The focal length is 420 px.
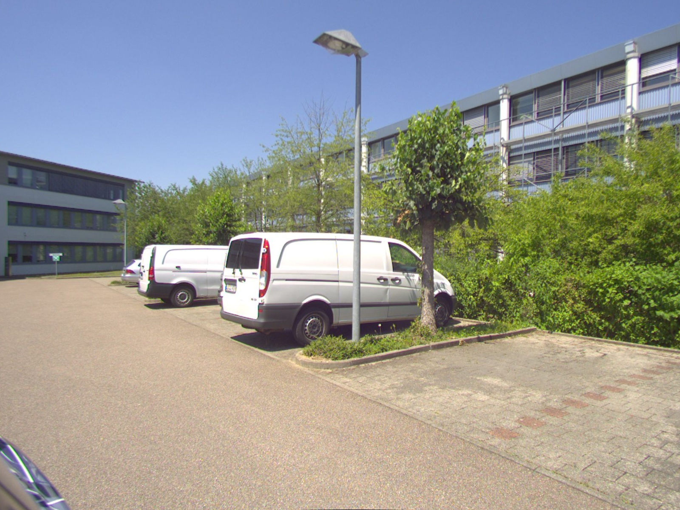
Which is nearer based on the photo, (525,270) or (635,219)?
(635,219)

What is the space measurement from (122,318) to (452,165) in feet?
30.0

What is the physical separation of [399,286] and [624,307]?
12.8 ft

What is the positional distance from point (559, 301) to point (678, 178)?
2.94 m

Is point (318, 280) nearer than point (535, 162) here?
Yes

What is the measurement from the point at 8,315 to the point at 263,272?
9.85 meters

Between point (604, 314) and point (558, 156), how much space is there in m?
17.6

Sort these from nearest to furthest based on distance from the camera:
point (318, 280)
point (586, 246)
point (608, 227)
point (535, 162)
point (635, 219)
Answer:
point (318, 280)
point (635, 219)
point (608, 227)
point (586, 246)
point (535, 162)

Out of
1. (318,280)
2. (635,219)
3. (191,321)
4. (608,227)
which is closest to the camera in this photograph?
(318,280)

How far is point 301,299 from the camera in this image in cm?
684

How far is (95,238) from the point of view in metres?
44.5

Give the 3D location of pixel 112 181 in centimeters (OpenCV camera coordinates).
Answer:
(-2427, -769, 4647)

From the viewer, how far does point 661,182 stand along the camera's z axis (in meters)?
7.82

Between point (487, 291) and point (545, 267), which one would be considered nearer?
point (545, 267)

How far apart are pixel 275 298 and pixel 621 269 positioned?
6.03m

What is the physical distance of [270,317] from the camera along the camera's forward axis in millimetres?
6586

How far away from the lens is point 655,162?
760 cm

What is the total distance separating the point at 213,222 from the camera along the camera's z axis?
1581 cm

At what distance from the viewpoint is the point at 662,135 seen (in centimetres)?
744

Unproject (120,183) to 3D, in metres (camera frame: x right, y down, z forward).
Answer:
(-23.95, -7.62, 47.34)

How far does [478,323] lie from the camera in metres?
9.34

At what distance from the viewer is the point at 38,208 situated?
38614mm

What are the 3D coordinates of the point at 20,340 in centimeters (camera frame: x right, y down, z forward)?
(-601, 156, 826)
